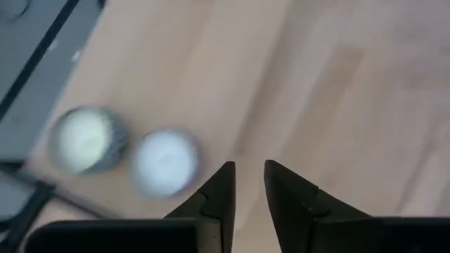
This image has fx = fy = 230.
Would a 0.13 m advance of the TCP along its approach vector fall short of the white tealight at (x=166, y=161)?
No.
Which way should I jog the tool to line it up with the white tealight at (x=166, y=161), left or right?
Left.
